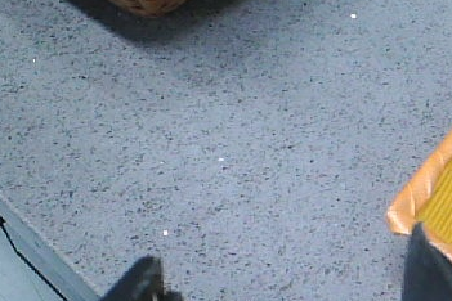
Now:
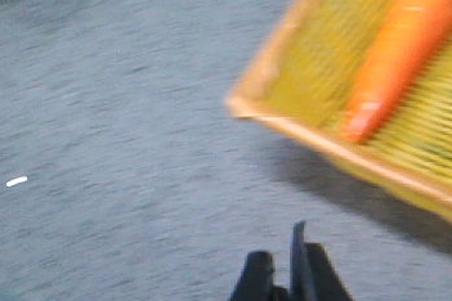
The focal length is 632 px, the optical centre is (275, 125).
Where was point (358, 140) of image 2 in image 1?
out of view
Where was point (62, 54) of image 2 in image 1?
[218, 118]
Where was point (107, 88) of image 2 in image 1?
[256, 160]
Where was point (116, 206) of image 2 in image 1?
[252, 280]
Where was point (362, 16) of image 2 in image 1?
out of view
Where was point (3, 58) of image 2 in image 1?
[165, 111]
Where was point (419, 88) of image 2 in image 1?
out of view
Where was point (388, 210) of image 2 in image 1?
out of view
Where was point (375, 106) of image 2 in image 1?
out of view
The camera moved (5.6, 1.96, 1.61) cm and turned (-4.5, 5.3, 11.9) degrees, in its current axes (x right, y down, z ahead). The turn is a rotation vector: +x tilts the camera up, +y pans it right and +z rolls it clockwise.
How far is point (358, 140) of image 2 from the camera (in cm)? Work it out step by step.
Same point in image 1: out of view, so can't triangulate
Depth by eye: about 35.0 cm
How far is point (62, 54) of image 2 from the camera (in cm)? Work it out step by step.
Same point in image 1: (218, 118)
Lens distortion: small
With the camera's turn undone = (218, 118) rotated by (4.5, -5.3, -11.9) degrees = (153, 86)
Parallax in x = 153 - 62 = 91 px
Pixels from centre = 153 - 275 = -122 px
Depth = (focal length * move right - pixels from centre * move ahead) / parallax = (632 * 5.6 - (-122) * 1.61) / 91 = (3539.2 - (-196.42)) / 91 = 3735.62 / 91 = 41.1 cm
